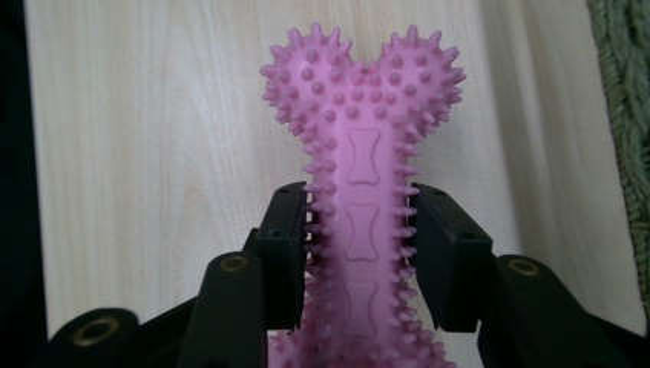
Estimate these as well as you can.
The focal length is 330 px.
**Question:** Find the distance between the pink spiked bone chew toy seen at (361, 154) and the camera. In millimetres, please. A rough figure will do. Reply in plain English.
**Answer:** The range from the camera to the pink spiked bone chew toy seen at (361, 154) is 78 millimeters.

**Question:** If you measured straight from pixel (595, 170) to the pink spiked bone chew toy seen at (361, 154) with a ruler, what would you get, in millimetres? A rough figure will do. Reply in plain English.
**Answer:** As the crow flies, pixel (595, 170) to the pink spiked bone chew toy seen at (361, 154) is 116 millimeters.

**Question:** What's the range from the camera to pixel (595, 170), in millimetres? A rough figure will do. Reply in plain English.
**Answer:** The depth of pixel (595, 170) is 134 millimeters.

